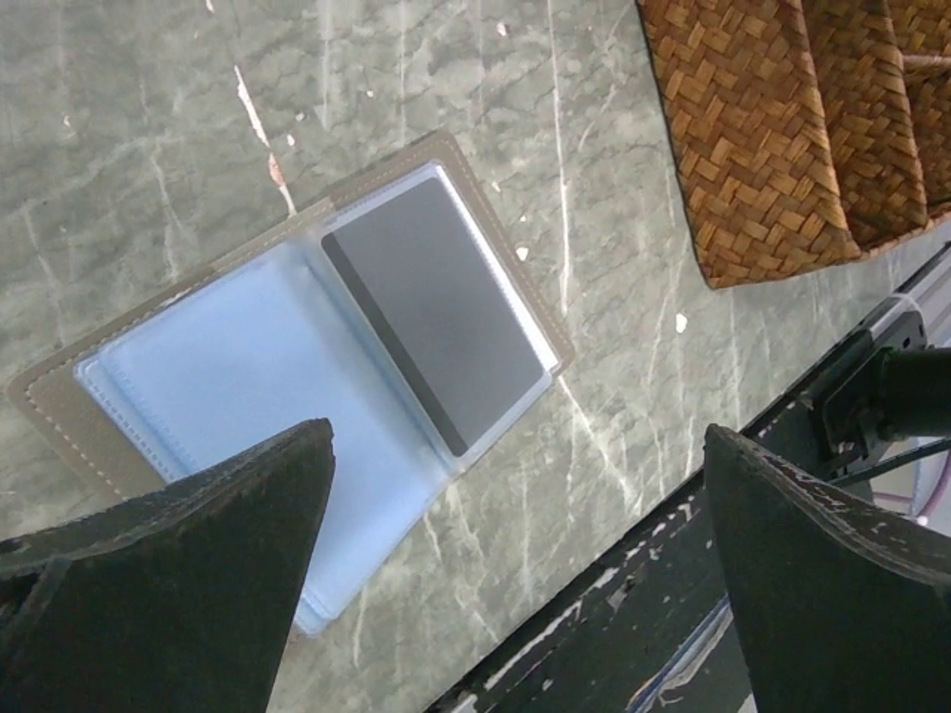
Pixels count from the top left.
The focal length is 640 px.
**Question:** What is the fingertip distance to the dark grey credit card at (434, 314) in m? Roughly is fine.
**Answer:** 0.08 metres

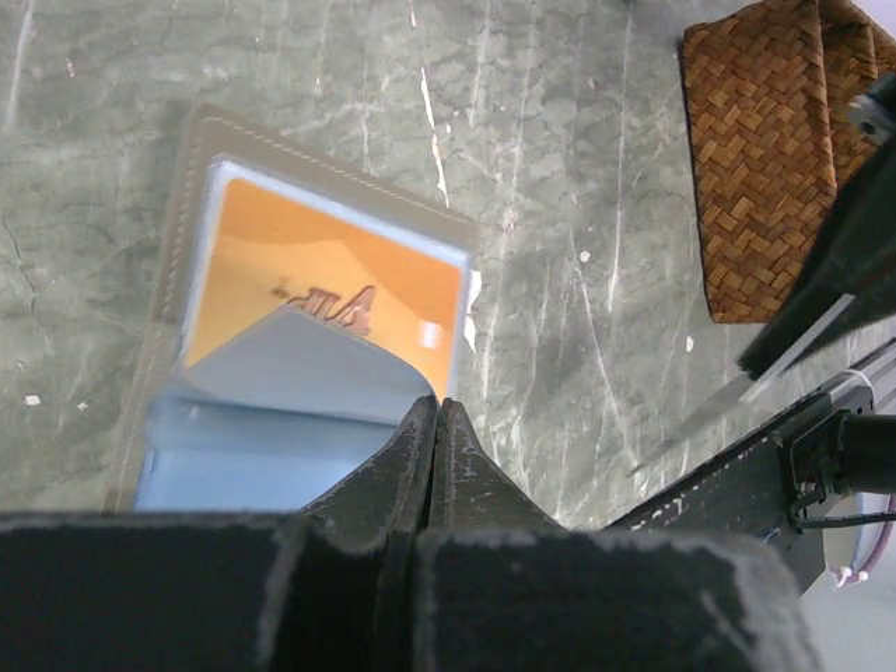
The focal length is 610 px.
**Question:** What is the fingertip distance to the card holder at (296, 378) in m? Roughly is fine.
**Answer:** 0.07 metres

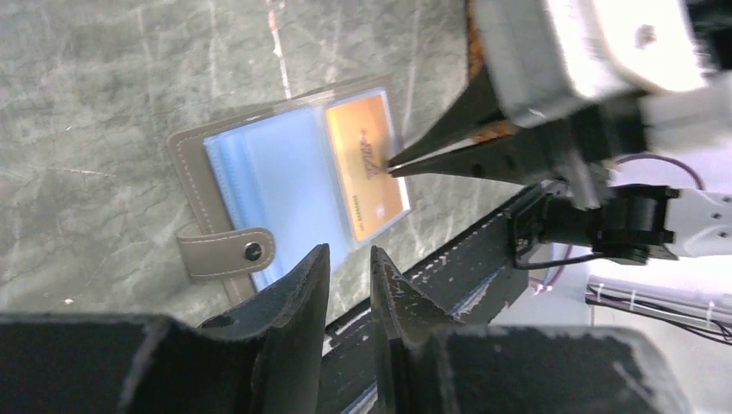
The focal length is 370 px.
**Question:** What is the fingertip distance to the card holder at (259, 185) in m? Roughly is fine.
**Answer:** 0.07 metres

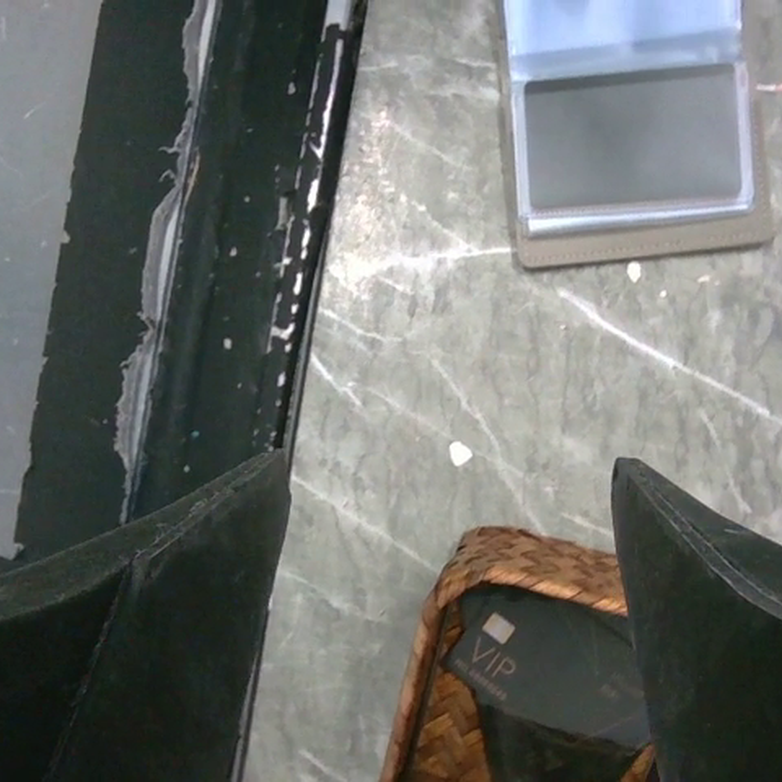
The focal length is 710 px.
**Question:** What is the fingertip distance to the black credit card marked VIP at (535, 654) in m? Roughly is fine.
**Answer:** 0.17 metres

